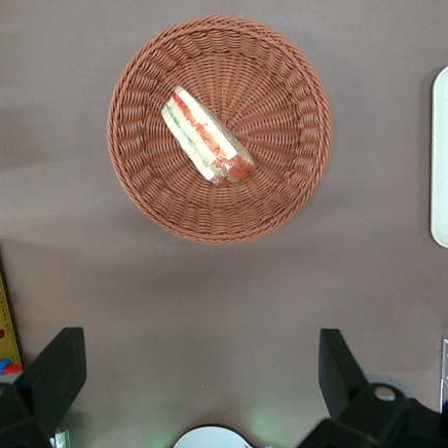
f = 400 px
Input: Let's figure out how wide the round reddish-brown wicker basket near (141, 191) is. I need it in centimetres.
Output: Around 29.0 cm
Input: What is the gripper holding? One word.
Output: nothing
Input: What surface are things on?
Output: plain grey surface
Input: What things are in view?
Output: wicker basket, wrapped sandwich, white objects at edges, yellow object, black gripper fingers
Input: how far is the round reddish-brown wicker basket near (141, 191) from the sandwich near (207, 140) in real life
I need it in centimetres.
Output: Around 13.7 cm
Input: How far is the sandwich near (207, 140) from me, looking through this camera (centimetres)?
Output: Around 47.0 cm
